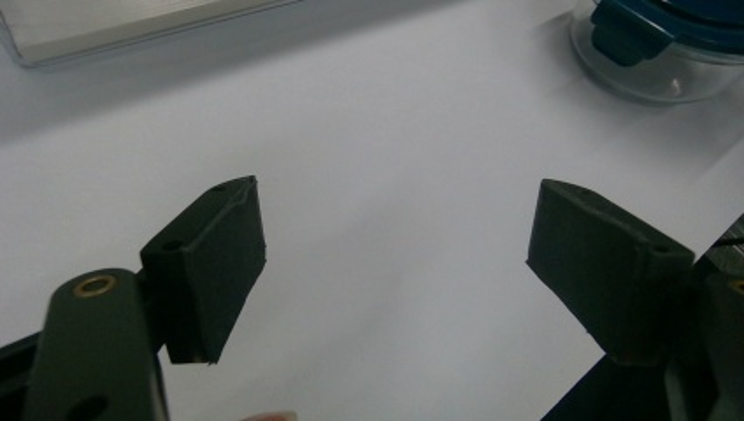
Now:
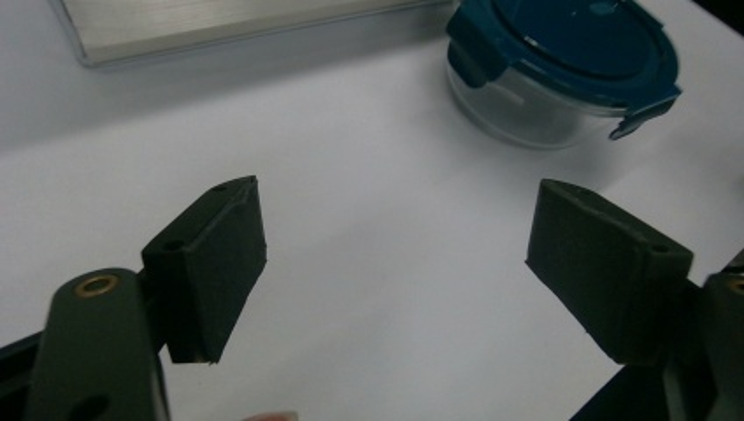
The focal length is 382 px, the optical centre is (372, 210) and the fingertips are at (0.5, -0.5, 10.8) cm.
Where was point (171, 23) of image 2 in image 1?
[117, 14]
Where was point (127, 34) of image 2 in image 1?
[66, 28]
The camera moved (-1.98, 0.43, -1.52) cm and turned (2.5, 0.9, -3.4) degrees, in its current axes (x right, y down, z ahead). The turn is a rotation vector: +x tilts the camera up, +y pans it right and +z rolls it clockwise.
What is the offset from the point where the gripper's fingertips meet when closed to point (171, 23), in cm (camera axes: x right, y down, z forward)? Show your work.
Same point in image 1: (117, 14)
Lens distortion: small
Corrected for the turn = (117, 14) rotated by (-2.5, -0.9, 3.4) degrees = (125, 18)
Parallax in x = 125 - 171 = -46 px
Pixels from centre = 125 - 372 = -247 px
Depth = (focal length · move right - pixels from centre · move ahead) / parallax = (382 · (-1.98) - (-247) · (-1.52)) / (-46) = (-756.36 - 375.44) / (-46) = -1131.8 / (-46) = 24.6 cm
Right of the camera ≈ -13.1 cm
Down from the camera ≈ -12.2 cm
Offset = (right, down, depth) - fingertips = (-13.1, -12.2, 24.6) - (0.5, -0.5, 10.8) = (-13.6, -11.7, 13.8) cm
Would the fingertips close on that exact spot? no
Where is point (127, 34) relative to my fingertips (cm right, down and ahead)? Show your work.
Same point in image 1: (66, 28)
Lens distortion: small
Corrected for the turn = (66, 28) rotated by (-2.5, -0.9, 3.4) degrees = (73, 28)
Parallax in x = 73 - 127 = -54 px
Pixels from centre = 73 - 372 = -299 px
Depth = (focal length · move right - pixels from centre · move ahead) / parallax = (382 · (-1.98) - (-299) · (-1.52)) / (-54) = (-756.36 - 454.48) / (-54) = -1210.84 / (-54) = 22.4 cm
Right of the camera ≈ -14.5 cm
Down from the camera ≈ -10.5 cm
Offset = (right, down, depth) - fingertips = (-14.5, -10.5, 22.4) - (0.5, -0.5, 10.8) = (-15.0, -10.0, 11.6) cm
Would the fingertips close on that exact spot? no
